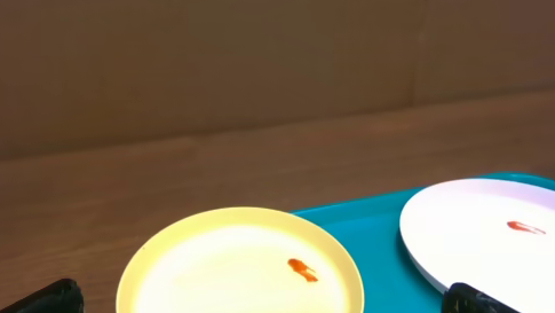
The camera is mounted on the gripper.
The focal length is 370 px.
From the camera, the brown cardboard wall at (237, 39) is more distant than the yellow-green plate at (242, 290) by 247 mm.
Of the pair pixel (351, 292) and pixel (95, 148), the one farther out is pixel (95, 148).
Depth comparison of pixel (111, 195) and the white plate at (518, 251): the farther is pixel (111, 195).
Measured from the camera, pixel (320, 237) is 332 mm away.
The estimated depth of pixel (40, 24) from the camera is 498 mm.
Looking through the camera, pixel (131, 253) is about 363 mm away.
The straight-line distance between the white plate at (518, 251) and the yellow-green plate at (242, 290) is 241 mm.
